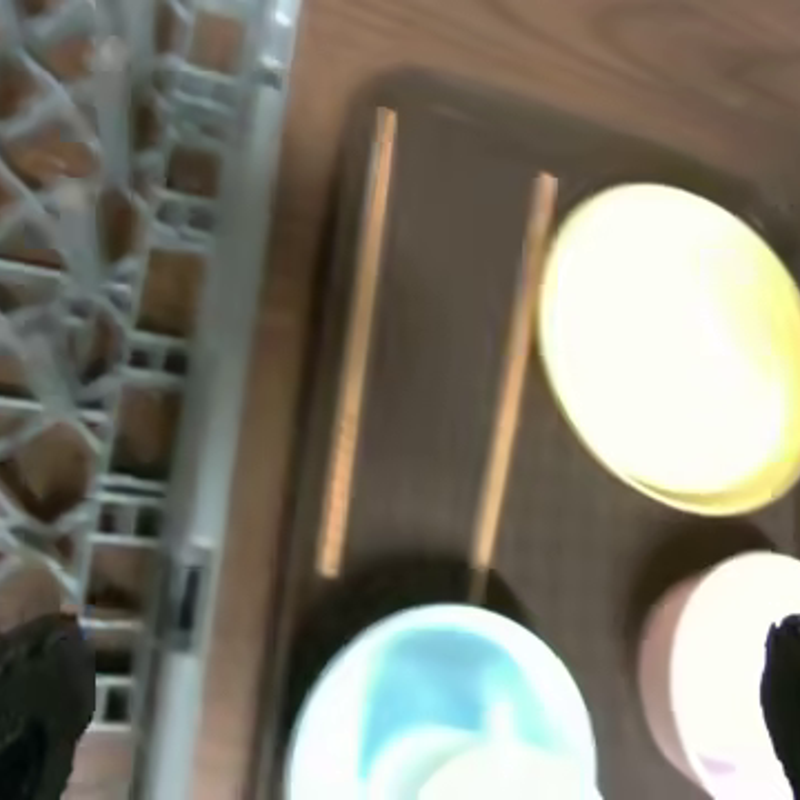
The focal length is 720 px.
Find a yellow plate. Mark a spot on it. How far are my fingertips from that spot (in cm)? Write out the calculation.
Where the fingertips would meet: at (413, 657), depth ≈ 9.5 cm
Yellow plate: at (678, 345), depth ≈ 41.0 cm
Ahead = object depth − fingertip depth = 41.0 − 9.5 = 31.5 cm
Right of the fingertips ≈ 14.8 cm
Down from the fingertips ≈ -6.6 cm
Straight-line distance = √(ahead² + right² + down²) = √(31.5² + 14.8² + (-6.6)²) = 35.4 cm
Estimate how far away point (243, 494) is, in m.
0.311
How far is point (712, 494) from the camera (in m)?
0.387
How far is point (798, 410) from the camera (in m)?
0.415
